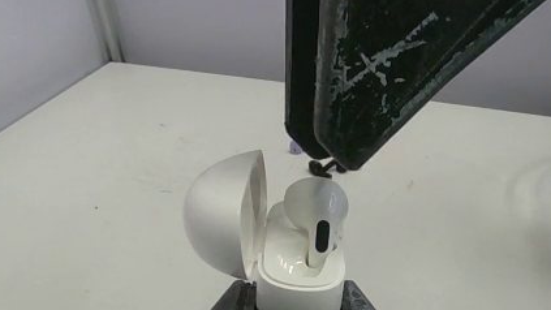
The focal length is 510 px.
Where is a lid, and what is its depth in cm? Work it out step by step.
Location: (224, 212)
Endpoints: (225, 159), (225, 272)
Span in the image = 272 - 159 = 113 px
Physical span ≈ 2.7 cm
Distance = focal length * physical span / span in the image = 510 * 2.7 / 113 = 12.2 cm
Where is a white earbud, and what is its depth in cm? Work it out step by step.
Location: (314, 201)
Endpoints: (304, 178), (334, 247)
Span in the image = sqrt((334 - 304)^2 + (247 - 178)^2) = 75 px
Physical span ≈ 1.9 cm
Distance = focal length * physical span / span in the image = 510 * 1.9 / 75 = 12.9 cm
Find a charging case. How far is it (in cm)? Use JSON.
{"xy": [250, 242], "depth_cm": 11.8}
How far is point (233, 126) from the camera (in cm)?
65.1
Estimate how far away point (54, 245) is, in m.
0.49
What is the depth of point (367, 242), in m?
0.48
